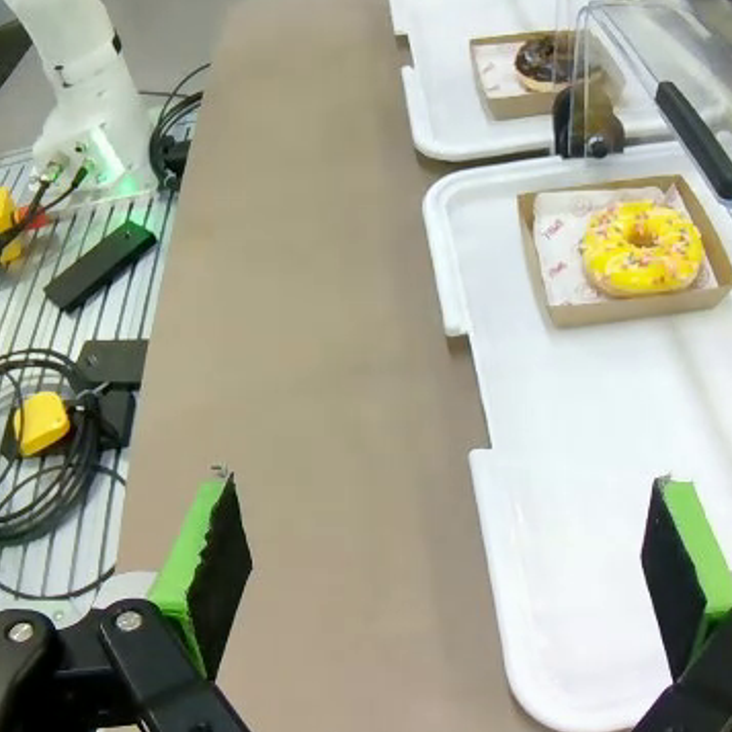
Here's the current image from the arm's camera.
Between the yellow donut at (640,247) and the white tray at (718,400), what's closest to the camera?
the white tray
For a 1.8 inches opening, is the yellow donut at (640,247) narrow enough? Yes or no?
no
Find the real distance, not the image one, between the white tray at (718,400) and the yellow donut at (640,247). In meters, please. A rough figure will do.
0.14 meters
